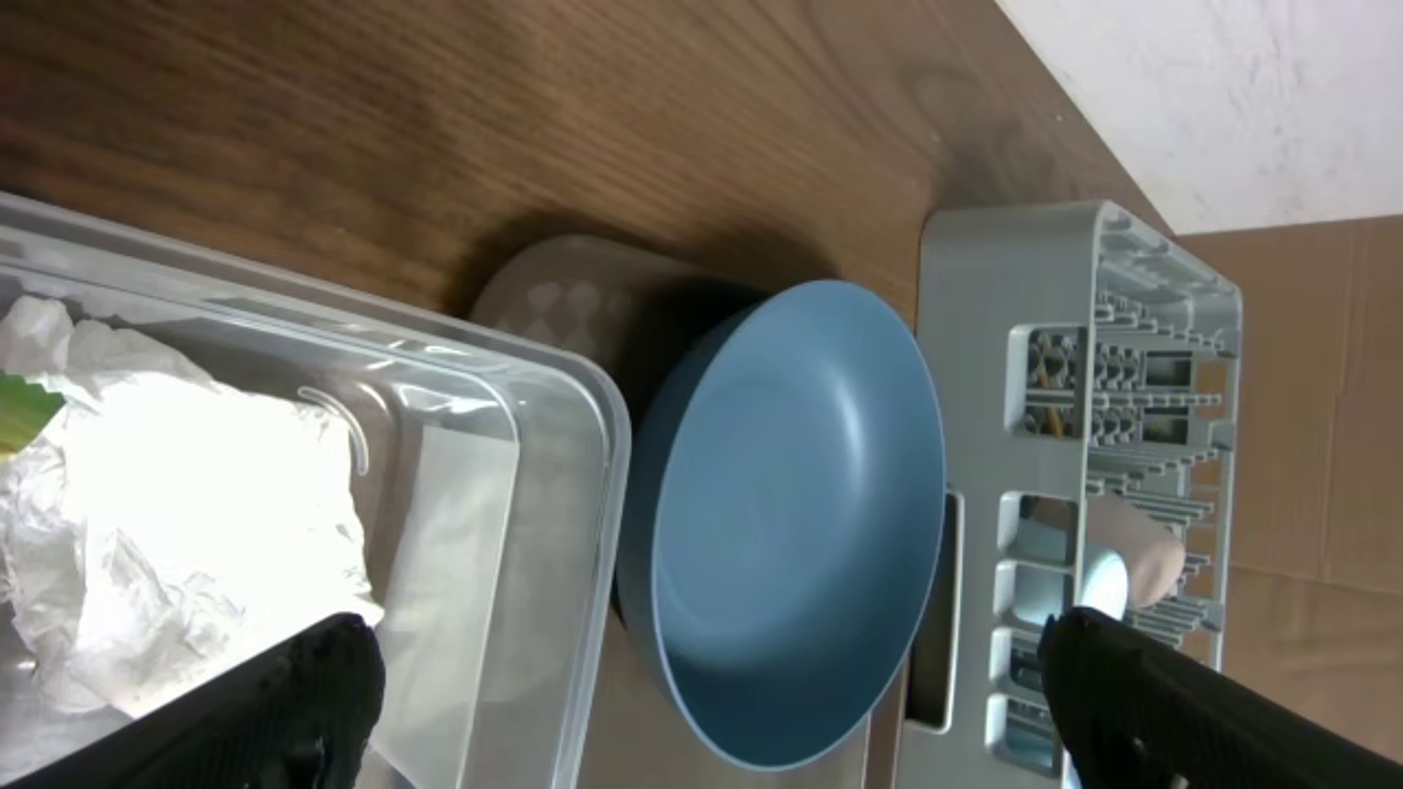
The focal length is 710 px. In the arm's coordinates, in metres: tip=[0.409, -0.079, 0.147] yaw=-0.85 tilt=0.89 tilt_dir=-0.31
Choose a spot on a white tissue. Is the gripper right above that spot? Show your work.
White tissue: at (183, 535)
Going straight down, the gripper lands at: (330, 503)
Offset right in the picture ≈ -0.035 m
Offset up in the picture ≈ -0.002 m
Picture right, in the arm's axes = (cos(yaw), sin(yaw)) = (cos(-0.85), sin(-0.85)) = (0.660, -0.751)
Picture up, in the arm's axes = (-sin(yaw), cos(yaw)) = (0.751, 0.660)
Move = offset right × picture right + offset up × picture up = -0.035 × (0.660, -0.751) + (-0.002) × (0.751, 0.660) = (-0.025, 0.025) m
New position = tip + move = (0.409, -0.079) + (-0.025, 0.025) = (0.384, -0.054) m
Length of the move = √((-0.025)² + 0.025²) = 0.035 m
Lined up (within 0.02 m)? 0.035 ≥ 0.02, so no
